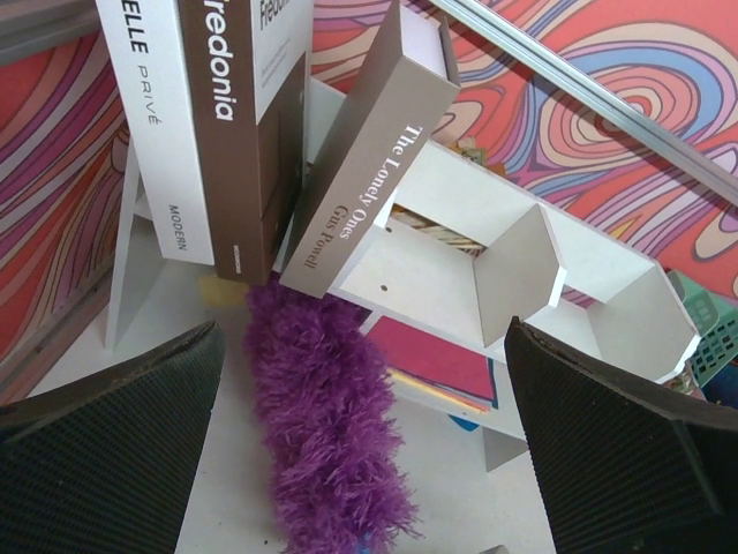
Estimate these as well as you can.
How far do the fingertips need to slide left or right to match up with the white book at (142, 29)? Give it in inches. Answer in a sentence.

Seen from the wrist camera, the white book at (142, 29) is offset from the fingertips by 4.8 in left.

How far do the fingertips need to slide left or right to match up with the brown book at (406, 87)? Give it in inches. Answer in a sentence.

Seen from the wrist camera, the brown book at (406, 87) is offset from the fingertips by 1.0 in right.

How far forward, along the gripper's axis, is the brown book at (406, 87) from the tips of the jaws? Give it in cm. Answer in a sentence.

The along-axis distance from the fingertips to the brown book at (406, 87) works out to 18.3 cm.

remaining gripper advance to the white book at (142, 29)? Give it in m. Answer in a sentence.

The forward distance from the fingertips along the approach axis to the white book at (142, 29) is 0.177 m.

